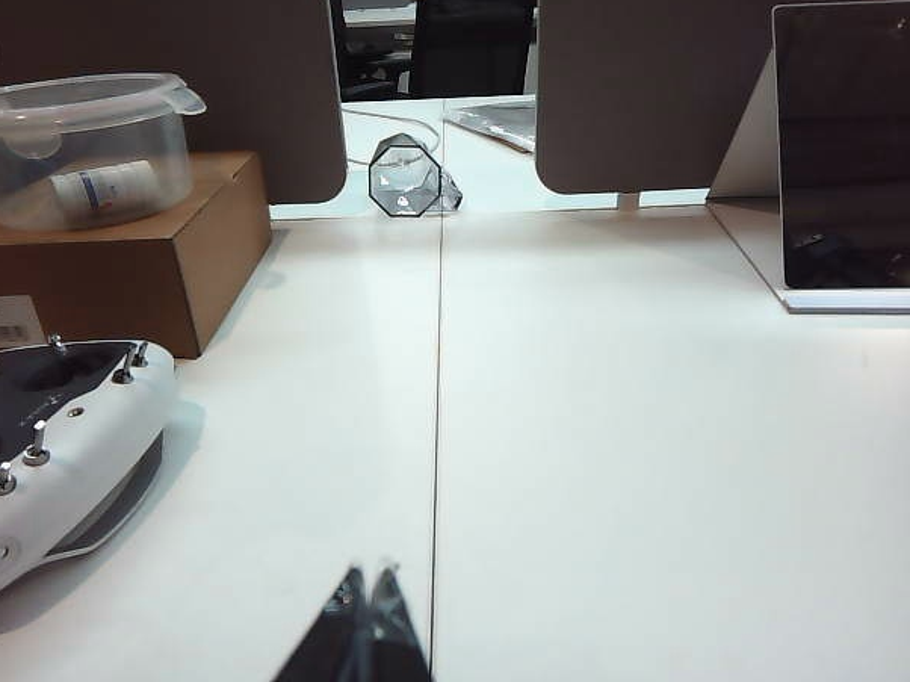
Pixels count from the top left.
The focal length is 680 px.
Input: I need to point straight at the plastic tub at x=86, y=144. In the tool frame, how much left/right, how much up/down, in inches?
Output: 8.8in to the left, then 1.5in down
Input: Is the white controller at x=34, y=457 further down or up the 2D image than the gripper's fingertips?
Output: up
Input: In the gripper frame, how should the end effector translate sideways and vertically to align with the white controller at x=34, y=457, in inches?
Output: 6.4in to the left, then 4.4in down
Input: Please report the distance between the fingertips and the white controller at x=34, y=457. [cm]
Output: ~25.5cm
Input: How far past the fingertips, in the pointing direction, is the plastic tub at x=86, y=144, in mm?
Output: ~383mm
